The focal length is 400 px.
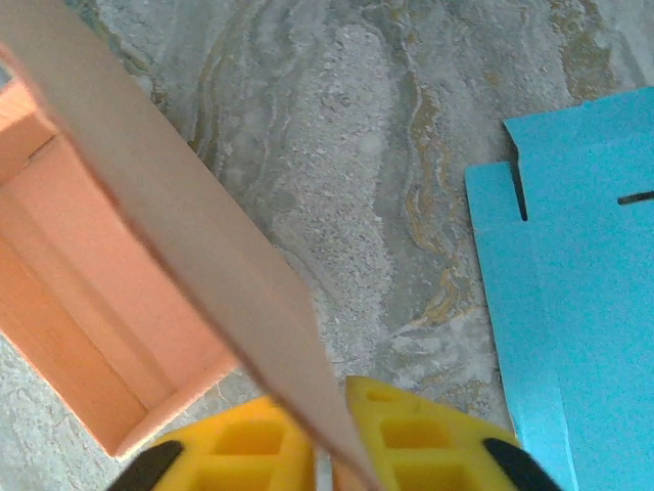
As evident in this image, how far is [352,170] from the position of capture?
21.2 cm

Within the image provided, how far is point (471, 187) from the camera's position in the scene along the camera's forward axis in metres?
0.211

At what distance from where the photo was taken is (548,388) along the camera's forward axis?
0.204m

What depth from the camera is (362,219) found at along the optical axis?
0.697 ft

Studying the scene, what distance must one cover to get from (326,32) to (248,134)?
6.9cm

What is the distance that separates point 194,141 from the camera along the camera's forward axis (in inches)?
8.33

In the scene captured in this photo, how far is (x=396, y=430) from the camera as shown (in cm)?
7.2

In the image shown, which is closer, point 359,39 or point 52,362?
point 52,362

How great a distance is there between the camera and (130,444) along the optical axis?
0.174m

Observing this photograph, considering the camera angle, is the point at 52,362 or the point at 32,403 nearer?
the point at 52,362

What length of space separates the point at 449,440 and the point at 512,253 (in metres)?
0.161

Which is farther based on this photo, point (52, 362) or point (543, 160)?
point (543, 160)

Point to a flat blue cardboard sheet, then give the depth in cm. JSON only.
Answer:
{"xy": [581, 285], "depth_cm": 20.1}

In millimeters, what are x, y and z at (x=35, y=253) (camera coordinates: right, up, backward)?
(-148, -4, -200)

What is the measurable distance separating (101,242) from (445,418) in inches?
7.52

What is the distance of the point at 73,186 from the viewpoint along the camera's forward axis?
0.662 feet

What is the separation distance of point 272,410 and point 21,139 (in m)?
0.193

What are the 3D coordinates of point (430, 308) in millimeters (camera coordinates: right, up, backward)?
(55, -33, -214)
